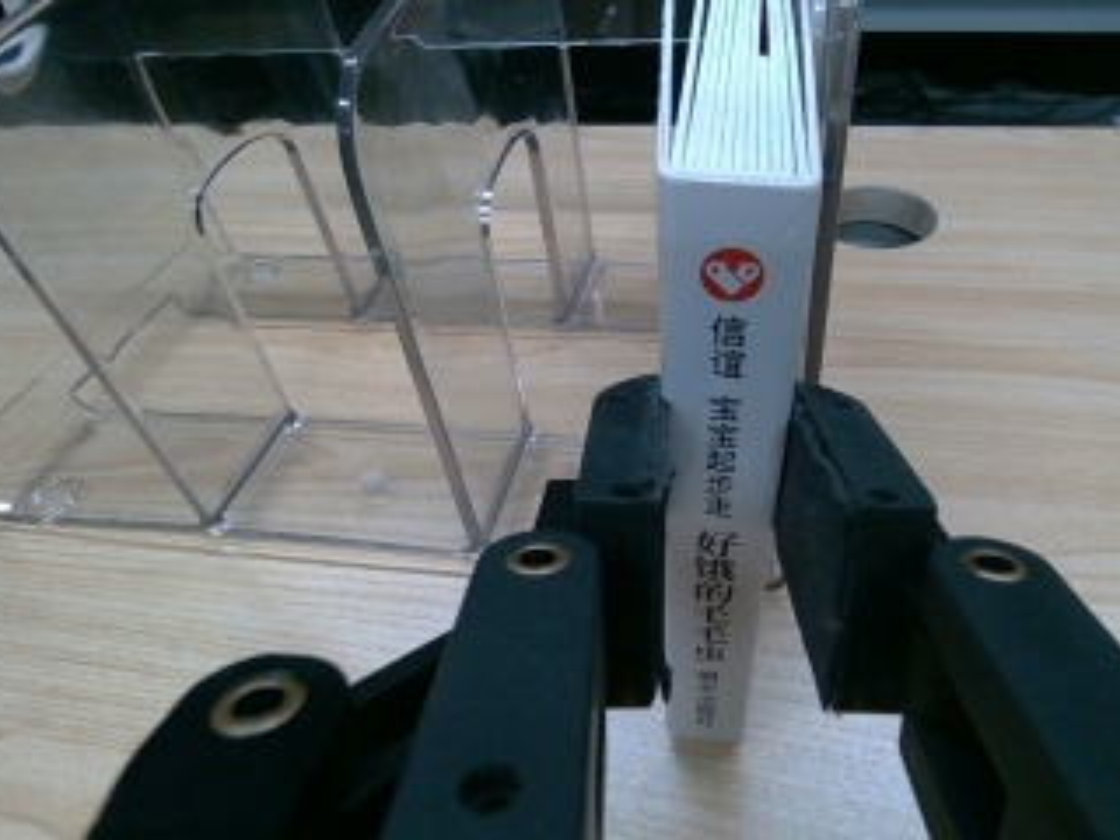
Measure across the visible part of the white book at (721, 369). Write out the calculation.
True size ≈ 1.5 cm
Edge pixels: (663, 369), (799, 369)
Size in pixels = 799 - 663 = 136 px
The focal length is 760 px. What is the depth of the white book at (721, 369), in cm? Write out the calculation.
Depth = focal length · true size / size in pixels = 760 · 1.5 / 136 = 8.4 cm
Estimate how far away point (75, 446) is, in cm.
24.6
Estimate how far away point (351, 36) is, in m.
0.246
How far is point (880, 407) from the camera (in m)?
0.234
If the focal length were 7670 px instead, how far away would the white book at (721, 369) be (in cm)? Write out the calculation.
Depth = focal length · true size / size in pixels = 7670 · 1.5 / 136 = 84.6 cm
